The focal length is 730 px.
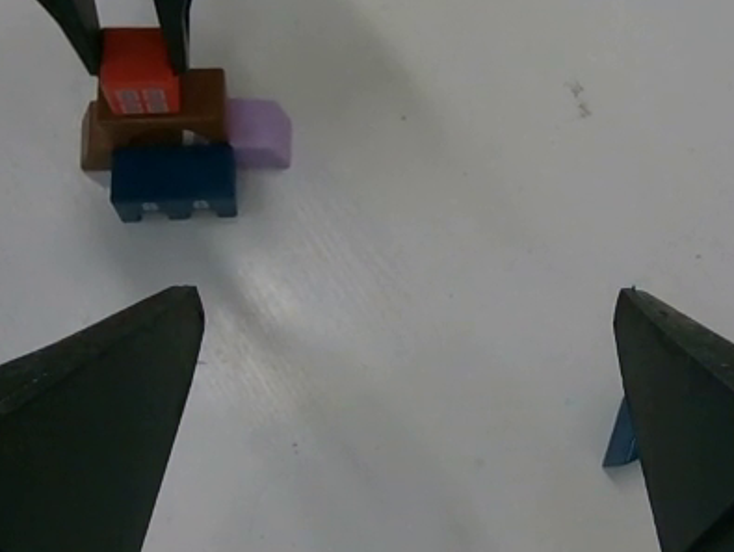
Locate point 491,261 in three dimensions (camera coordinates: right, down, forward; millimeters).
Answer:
(70, -9, 408)

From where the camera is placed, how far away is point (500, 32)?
0.450 metres

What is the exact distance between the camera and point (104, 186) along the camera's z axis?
0.397 m

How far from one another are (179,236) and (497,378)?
18.4 centimetres

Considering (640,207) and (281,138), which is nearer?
(281,138)

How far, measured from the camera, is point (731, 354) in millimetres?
102

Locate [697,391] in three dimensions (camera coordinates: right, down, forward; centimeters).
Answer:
(4.7, 1.6, 10.0)

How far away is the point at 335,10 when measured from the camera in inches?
17.37

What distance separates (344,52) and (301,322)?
0.166 meters

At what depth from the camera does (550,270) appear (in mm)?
410

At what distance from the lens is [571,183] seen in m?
0.426

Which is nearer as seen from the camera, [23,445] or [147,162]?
[23,445]

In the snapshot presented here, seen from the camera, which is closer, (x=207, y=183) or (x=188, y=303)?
(x=188, y=303)

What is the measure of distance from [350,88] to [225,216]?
0.107 meters

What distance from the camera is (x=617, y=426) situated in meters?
0.388

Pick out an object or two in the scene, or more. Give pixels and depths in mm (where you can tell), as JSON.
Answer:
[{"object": "small blue wedge", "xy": [619, 435]}, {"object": "brown block", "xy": [205, 103], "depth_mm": 356}, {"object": "red cube", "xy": [138, 69], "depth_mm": 325}, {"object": "blue block", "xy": [175, 181], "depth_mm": 372}, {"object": "purple block", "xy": [262, 132], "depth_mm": 388}]

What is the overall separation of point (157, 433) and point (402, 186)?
29.7 cm

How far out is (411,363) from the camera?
0.388 metres
